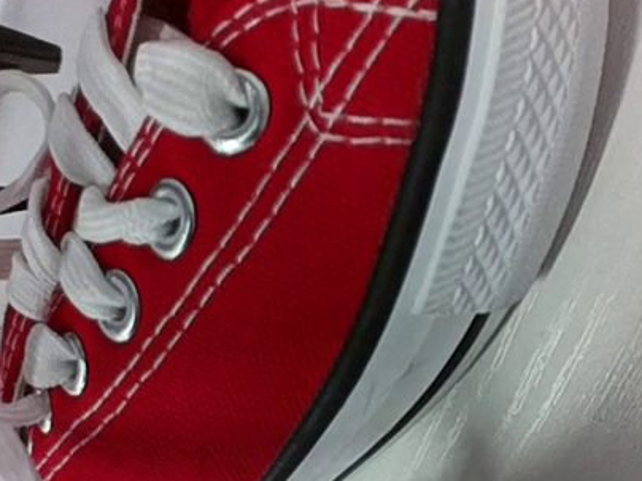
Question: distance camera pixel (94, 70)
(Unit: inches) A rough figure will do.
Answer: Maybe 3 inches.

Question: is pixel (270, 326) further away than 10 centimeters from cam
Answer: no

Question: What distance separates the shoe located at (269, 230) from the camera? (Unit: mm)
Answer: I'd say 62 millimeters.

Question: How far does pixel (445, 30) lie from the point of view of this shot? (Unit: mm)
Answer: 51 millimeters.

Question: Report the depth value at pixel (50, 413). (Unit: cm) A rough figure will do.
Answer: Maybe 8 centimeters.

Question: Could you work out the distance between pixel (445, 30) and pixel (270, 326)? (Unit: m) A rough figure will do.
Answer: Approximately 0.04 meters.

